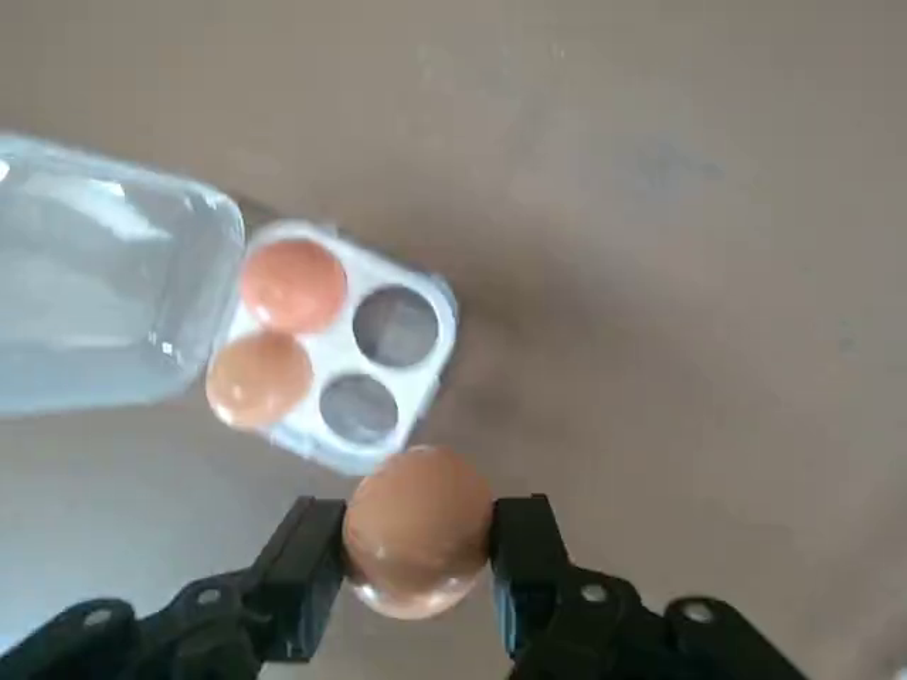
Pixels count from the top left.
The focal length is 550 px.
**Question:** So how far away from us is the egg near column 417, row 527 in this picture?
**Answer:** 118 millimetres

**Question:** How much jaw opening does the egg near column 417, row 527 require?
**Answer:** 33 millimetres

